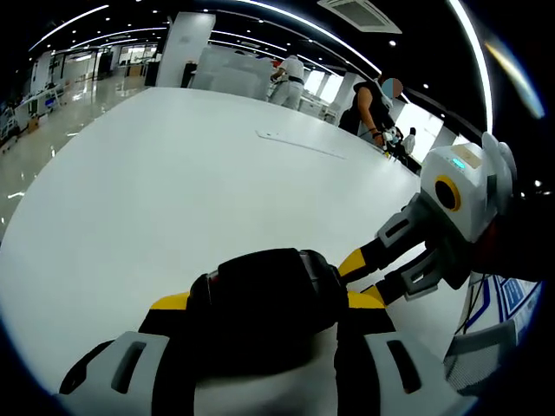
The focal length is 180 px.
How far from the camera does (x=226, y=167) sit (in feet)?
0.925

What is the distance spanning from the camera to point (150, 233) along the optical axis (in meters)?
0.154

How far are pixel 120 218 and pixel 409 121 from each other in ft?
22.549

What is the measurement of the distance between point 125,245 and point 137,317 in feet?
0.236

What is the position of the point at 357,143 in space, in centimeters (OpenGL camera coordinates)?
(53.8, 43.1, -101.0)

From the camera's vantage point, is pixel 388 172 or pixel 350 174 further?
pixel 388 172

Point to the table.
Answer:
(269, 114)

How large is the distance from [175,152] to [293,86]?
2601mm

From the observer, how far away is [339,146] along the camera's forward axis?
27.00 inches

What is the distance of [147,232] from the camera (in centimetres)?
15.3

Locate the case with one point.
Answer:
[260, 299]

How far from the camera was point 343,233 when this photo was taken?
0.851ft

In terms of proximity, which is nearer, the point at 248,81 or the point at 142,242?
the point at 142,242

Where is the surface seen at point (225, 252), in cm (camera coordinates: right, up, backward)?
(-4.6, -4.0, -17.3)

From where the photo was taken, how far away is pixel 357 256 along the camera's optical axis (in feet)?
0.533

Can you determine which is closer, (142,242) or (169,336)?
(169,336)

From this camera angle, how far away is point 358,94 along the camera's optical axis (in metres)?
1.160

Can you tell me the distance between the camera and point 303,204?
27.8cm

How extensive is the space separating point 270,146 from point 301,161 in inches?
3.09
